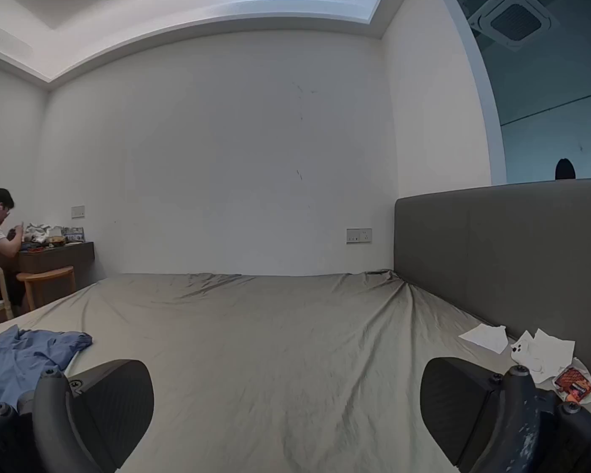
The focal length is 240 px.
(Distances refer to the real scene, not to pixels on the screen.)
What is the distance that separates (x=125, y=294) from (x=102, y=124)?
1.427 metres

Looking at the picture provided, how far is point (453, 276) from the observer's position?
885mm

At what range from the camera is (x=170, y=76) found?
1.386 meters

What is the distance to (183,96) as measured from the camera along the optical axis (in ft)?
4.624

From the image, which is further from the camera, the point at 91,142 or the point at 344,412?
the point at 91,142

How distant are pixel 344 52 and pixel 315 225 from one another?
1.354 m

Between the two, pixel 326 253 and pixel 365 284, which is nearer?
pixel 365 284

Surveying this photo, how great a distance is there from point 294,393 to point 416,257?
104.9cm

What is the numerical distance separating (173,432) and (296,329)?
20.92 inches

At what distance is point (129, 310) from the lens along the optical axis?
84.0 cm

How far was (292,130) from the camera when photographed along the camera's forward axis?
147.7cm

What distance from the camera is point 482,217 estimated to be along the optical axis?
0.706m

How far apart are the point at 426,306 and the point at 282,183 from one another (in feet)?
3.567

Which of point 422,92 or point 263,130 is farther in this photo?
point 263,130

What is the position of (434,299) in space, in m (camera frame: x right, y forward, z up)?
(0.648, 0.972, -0.289)

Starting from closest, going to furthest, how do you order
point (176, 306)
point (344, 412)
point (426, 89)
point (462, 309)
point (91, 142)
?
point (344, 412) < point (462, 309) < point (176, 306) < point (426, 89) < point (91, 142)

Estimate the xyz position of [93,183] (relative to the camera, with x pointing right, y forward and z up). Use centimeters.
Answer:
(-157.7, 140.9, 43.3)

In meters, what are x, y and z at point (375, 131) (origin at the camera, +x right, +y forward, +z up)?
(0.558, 1.504, 0.732)

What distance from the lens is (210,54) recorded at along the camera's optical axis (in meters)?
1.393

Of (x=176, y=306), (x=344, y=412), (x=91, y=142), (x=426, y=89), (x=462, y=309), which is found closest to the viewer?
(x=344, y=412)

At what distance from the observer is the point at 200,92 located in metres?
1.416

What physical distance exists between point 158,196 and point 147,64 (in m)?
1.155

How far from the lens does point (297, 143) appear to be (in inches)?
58.51
